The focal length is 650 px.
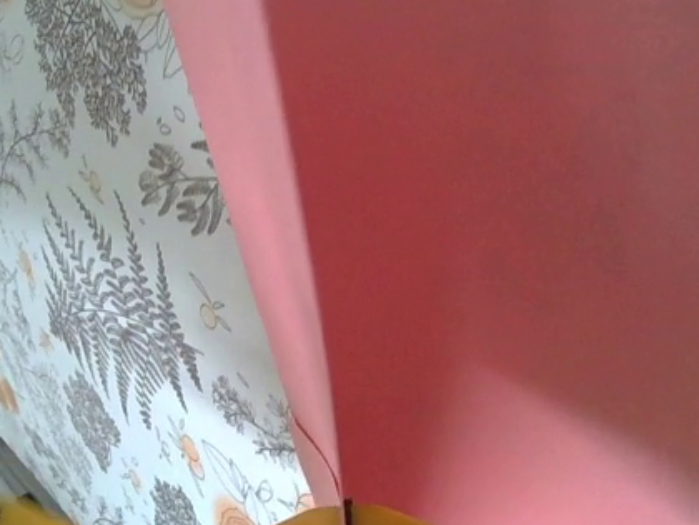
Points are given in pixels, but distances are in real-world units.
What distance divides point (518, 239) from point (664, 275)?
21 mm

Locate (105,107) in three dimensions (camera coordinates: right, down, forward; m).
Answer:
(-0.076, -0.048, 0.203)

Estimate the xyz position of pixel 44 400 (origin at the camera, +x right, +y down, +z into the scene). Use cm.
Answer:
(-18.6, 8.4, 38.7)

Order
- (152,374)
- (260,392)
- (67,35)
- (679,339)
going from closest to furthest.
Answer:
(679,339) → (260,392) → (67,35) → (152,374)

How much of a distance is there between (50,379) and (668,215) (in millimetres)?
352

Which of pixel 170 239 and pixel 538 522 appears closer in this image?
pixel 538 522

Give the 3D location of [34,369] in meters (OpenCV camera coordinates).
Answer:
(-0.189, 0.064, 0.382)

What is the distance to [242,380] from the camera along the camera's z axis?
0.187 metres

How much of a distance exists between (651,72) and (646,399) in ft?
0.146

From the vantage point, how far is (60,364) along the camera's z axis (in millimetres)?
332

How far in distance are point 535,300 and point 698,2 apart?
44 mm

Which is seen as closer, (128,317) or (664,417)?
(664,417)

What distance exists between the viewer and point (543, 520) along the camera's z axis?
0.111 m

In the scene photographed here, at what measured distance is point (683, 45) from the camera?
7.7 centimetres

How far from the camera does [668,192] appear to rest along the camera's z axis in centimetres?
8.2

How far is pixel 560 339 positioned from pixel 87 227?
0.654 feet

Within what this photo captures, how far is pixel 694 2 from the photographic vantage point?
7.5 centimetres

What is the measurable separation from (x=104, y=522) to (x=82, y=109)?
25.5 centimetres

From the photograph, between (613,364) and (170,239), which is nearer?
(613,364)

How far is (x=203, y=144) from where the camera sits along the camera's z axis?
165mm

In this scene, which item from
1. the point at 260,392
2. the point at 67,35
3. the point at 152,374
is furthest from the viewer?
the point at 152,374

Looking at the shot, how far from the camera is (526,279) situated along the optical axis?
98 mm

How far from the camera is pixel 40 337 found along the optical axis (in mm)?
346
